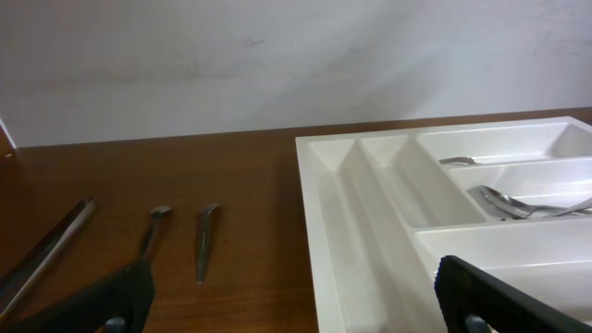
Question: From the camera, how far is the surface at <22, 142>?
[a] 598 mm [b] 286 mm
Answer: [a]

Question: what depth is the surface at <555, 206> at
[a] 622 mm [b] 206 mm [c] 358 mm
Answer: [c]

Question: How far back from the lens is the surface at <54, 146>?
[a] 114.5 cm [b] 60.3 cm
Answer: [b]

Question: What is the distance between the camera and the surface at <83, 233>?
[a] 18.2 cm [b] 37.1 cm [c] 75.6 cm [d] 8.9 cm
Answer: [b]

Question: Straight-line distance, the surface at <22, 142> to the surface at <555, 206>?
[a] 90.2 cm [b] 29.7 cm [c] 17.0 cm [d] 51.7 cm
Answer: [a]

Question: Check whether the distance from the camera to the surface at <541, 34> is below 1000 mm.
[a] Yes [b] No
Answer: [a]

